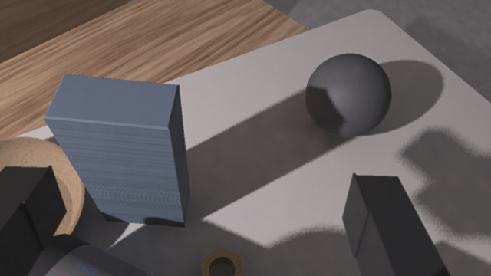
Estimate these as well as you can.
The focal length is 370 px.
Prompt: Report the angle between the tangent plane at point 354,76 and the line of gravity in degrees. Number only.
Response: 70

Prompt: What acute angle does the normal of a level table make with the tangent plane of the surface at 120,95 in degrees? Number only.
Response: 90

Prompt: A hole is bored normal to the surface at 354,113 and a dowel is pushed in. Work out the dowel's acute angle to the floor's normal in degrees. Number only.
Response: 64

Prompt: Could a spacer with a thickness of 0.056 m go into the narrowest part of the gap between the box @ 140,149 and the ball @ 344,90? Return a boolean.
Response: true

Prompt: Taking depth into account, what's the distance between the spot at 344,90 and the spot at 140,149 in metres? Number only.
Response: 0.155

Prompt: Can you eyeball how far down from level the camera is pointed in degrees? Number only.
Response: 55

